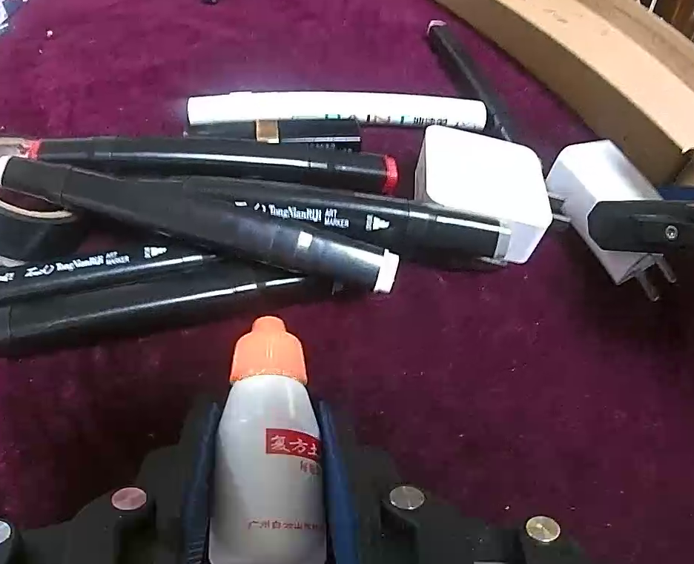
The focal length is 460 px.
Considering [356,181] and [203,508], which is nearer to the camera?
[203,508]

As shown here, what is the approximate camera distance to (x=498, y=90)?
250mm

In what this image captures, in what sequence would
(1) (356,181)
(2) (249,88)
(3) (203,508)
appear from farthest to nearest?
(2) (249,88), (1) (356,181), (3) (203,508)

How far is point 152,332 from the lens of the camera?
13.8 centimetres

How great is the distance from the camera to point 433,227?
0.484 feet

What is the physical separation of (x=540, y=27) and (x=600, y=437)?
0.235 meters

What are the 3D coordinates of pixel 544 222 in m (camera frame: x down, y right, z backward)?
(-0.021, 0.072, -0.155)

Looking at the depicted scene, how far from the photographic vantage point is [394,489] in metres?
0.079

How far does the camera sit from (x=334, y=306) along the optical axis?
153 mm

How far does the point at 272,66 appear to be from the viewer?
0.785 feet

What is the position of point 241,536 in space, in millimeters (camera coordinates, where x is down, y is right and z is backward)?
(52, -20, -81)

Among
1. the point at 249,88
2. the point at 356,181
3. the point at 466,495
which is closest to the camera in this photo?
the point at 466,495

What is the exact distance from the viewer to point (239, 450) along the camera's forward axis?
0.094 m

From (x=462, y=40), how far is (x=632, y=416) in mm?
263

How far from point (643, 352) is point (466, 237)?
0.093 meters

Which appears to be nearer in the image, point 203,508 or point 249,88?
point 203,508

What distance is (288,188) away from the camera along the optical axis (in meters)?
0.147

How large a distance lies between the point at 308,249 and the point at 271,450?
0.196 feet

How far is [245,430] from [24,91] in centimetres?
26.4

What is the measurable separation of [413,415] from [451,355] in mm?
25

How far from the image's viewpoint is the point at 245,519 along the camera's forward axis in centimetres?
8.3

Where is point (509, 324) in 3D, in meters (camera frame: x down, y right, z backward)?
(0.015, 0.059, -0.157)

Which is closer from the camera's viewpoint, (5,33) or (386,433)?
(386,433)
